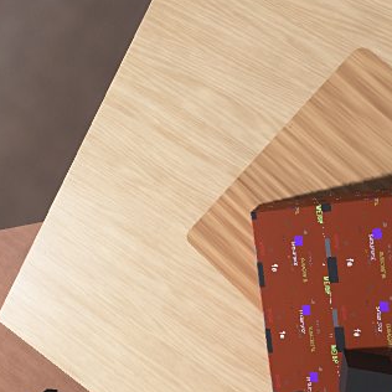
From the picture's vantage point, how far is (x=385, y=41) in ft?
1.313

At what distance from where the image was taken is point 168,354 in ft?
1.516

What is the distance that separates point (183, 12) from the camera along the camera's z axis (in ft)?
1.443

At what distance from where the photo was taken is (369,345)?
1.048 feet

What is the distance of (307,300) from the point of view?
328mm

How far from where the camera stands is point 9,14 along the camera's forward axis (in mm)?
521

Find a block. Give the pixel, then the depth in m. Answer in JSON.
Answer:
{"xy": [369, 383], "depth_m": 0.289}

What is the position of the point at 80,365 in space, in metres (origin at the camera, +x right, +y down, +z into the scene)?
(-0.145, 0.211, 0.489)

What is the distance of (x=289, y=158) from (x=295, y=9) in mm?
140

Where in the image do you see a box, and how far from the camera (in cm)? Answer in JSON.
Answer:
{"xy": [369, 306], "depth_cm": 31.8}

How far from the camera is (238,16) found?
428 millimetres

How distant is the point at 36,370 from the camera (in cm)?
154.8

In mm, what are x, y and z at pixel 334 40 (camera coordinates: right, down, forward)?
(128, -145, 410)
